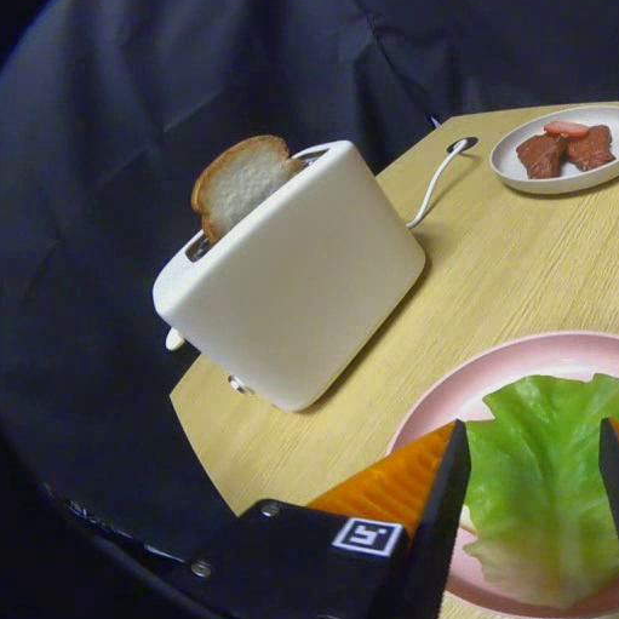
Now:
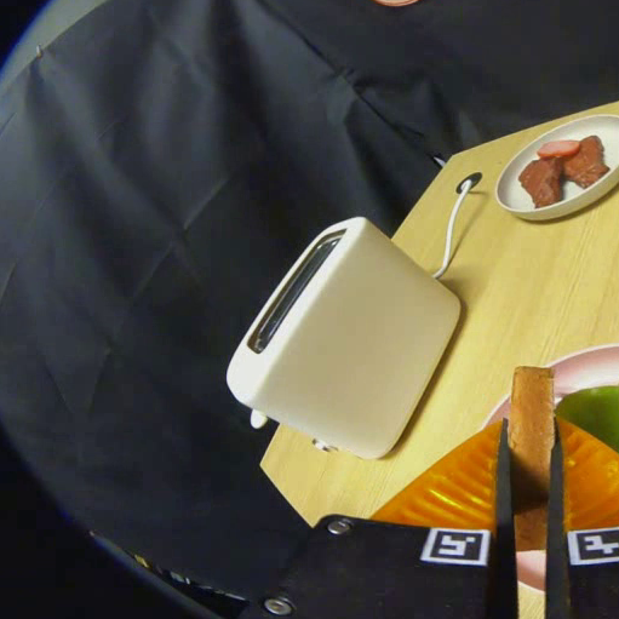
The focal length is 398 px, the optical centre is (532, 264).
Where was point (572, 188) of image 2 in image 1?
[571, 169]
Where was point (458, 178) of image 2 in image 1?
[452, 138]
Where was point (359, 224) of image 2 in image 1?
[343, 147]
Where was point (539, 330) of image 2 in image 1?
[507, 303]
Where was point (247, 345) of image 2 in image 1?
[185, 254]
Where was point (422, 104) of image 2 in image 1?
[435, 63]
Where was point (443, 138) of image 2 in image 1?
[446, 100]
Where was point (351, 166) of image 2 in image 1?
[347, 105]
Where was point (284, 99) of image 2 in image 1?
[302, 27]
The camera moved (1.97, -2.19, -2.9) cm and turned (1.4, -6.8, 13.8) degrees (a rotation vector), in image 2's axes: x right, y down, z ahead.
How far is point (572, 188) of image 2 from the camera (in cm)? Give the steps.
Same point in image 1: (571, 169)
Lens distortion: too large to triangulate
Estimated depth ~ 46.8 cm
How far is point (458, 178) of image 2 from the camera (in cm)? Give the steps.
Same point in image 1: (452, 138)
Lens distortion: too large to triangulate
Estimated depth ~ 71.2 cm
